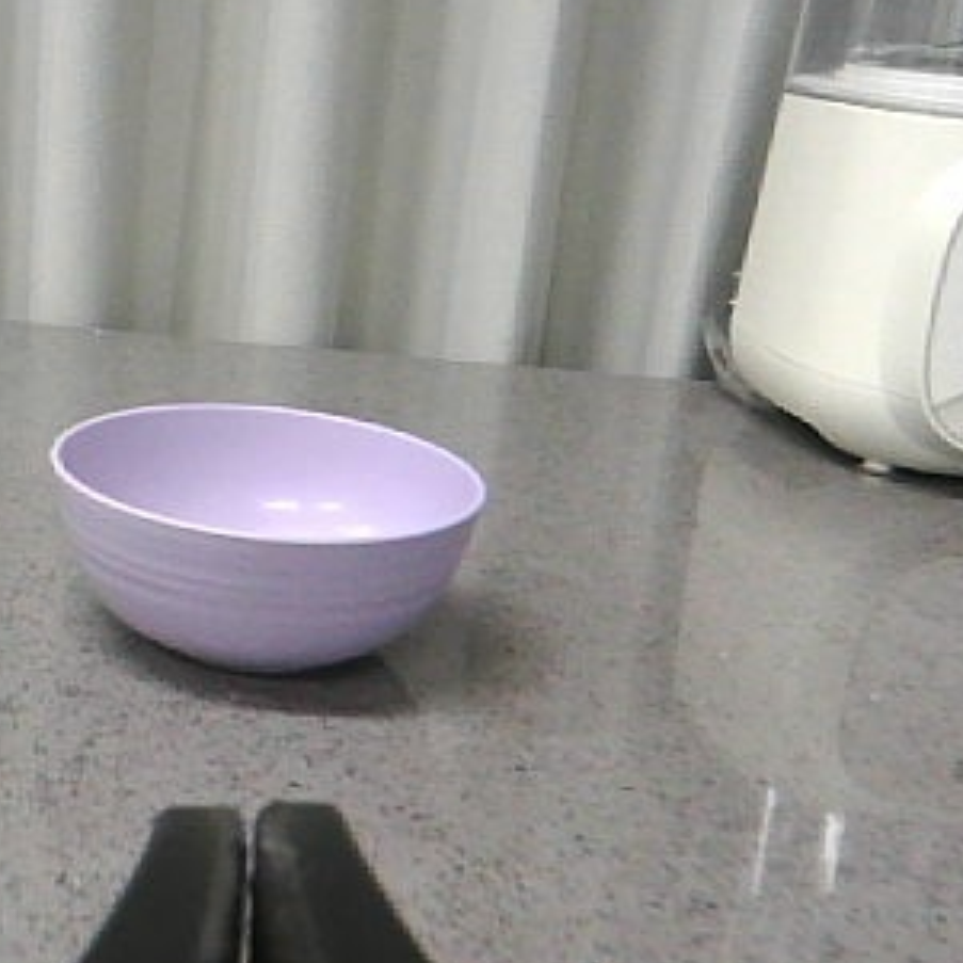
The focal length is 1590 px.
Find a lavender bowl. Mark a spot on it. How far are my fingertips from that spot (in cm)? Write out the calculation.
Where the fingertips would meet: at (254, 927), depth ≈ 12.0 cm
Lavender bowl: at (251, 494), depth ≈ 54.8 cm
Forward = object depth - fingertip depth = 54.8 - 12.0 = 42.8 cm
Right of the fingertips ≈ -0.1 cm
Down from the fingertips ≈ -4.2 cm
Total distance = sqrt(forward^2 + right^2 + down^2) = sqrt(42.8^2 + (-0.1)^2 + (-4.2)^2) = 43.0 cm
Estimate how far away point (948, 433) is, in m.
0.713
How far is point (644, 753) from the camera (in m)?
0.456
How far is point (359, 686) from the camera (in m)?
0.479
